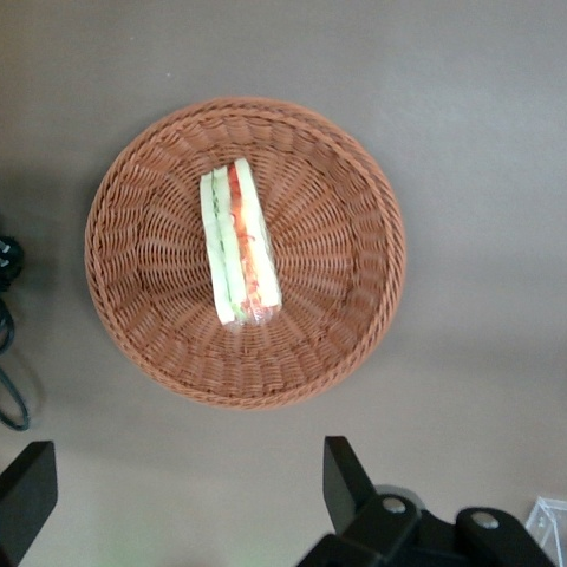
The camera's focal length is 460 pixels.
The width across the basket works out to 29.3 cm.
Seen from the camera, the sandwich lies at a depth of 36.9 cm.
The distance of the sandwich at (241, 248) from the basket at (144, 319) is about 15.8 cm.
